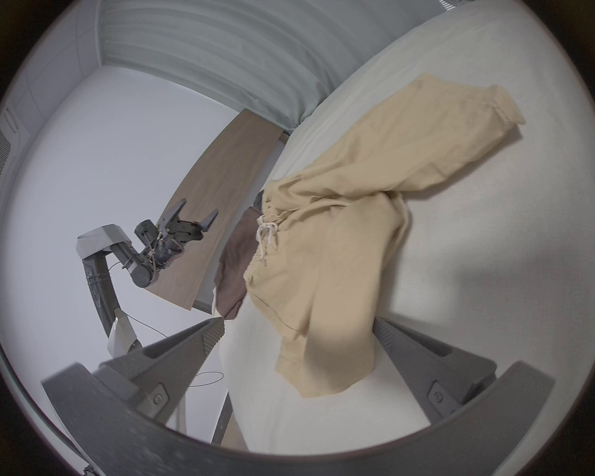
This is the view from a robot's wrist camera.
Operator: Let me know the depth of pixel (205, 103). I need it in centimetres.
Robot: 99.7 cm.
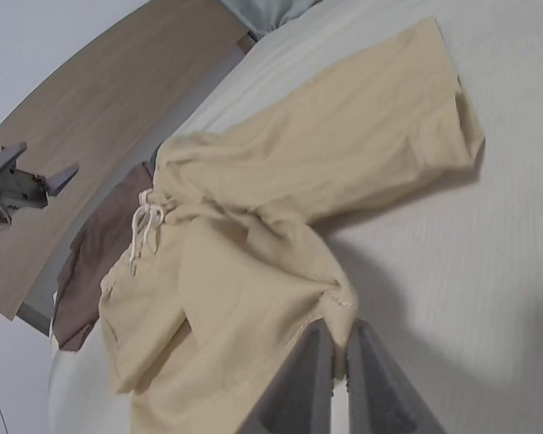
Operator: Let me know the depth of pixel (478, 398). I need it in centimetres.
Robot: 7.1 cm.
